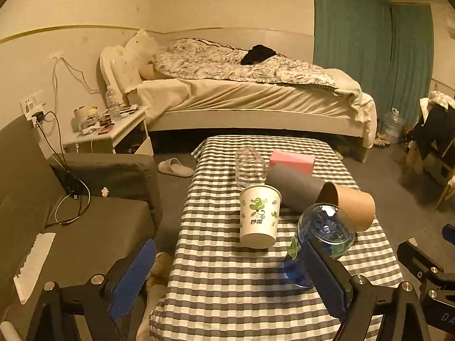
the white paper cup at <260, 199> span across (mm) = 57
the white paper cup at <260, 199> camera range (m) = 0.288
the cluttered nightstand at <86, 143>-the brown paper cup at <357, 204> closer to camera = brown paper cup
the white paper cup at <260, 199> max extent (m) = 0.099
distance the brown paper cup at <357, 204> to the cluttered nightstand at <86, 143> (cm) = 110.3
